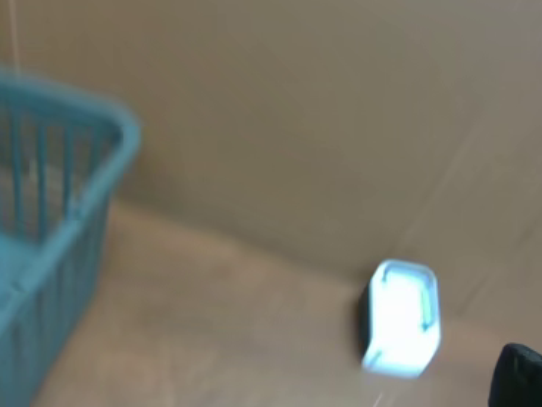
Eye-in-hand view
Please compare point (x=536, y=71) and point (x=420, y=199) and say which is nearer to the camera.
Point (x=536, y=71)
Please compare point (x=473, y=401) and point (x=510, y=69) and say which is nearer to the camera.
Point (x=510, y=69)
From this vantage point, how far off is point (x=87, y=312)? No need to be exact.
About 64 cm
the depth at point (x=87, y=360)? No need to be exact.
About 59 cm
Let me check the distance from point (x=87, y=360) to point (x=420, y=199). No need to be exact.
About 50 cm
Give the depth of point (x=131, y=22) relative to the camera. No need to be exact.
About 63 cm
